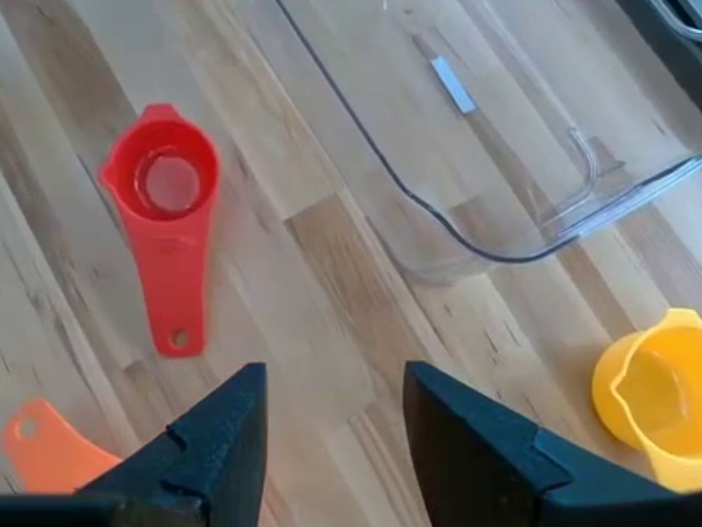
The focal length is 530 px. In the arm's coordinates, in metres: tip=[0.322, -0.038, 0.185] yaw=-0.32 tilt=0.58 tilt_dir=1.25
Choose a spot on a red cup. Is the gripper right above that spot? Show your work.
Red cup: pixel (159, 184)
Where the gripper would land: (309, 399)
Gap right in the image ≈ -0.089 m
Gap up in the image ≈ 0.125 m
Image right, in the arm's axes = (cos(yaw), sin(yaw)) = (cos(-0.32), sin(-0.32)) = (0.949, -0.315)
Image up, in the arm's axes = (-sin(yaw), cos(yaw)) = (0.315, 0.949)
Move = gap right × image right + gap up × image up = -0.089 × (0.949, -0.315) + 0.125 × (0.315, 0.949) = (-0.045, 0.147) m
New position = tip + move = (0.322, -0.038) + (-0.045, 0.147) = (0.277, 0.109) m
Length of the move = √((-0.045)² + 0.147²) = 0.154 m
Lined up (within 0.02 m)? 0.154 ≥ 0.02, so no
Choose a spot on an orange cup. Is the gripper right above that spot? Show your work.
Orange cup: pixel (53, 447)
Where the gripper would land: (309, 399)
Gap right in the image ≈ -0.123 m
Gap up in the image ≈ -0.023 m
Image right, in the arm's axes = (cos(yaw), sin(yaw)) = (cos(-0.32), sin(-0.32)) = (0.949, -0.315)
Image up, in the arm's axes = (-sin(yaw), cos(yaw)) = (0.315, 0.949)
Move = gap right × image right + gap up × image up = -0.123 × (0.949, -0.315) + (-0.023) × (0.315, 0.949) = (-0.124, 0.017) m
New position = tip + move = (0.322, -0.038) + (-0.124, 0.017) = (0.198, -0.021) m
Length of the move = √((-0.124)² + 0.017²) = 0.125 m
Lined up (within 0.02 m)? 0.125 ≥ 0.02, so no
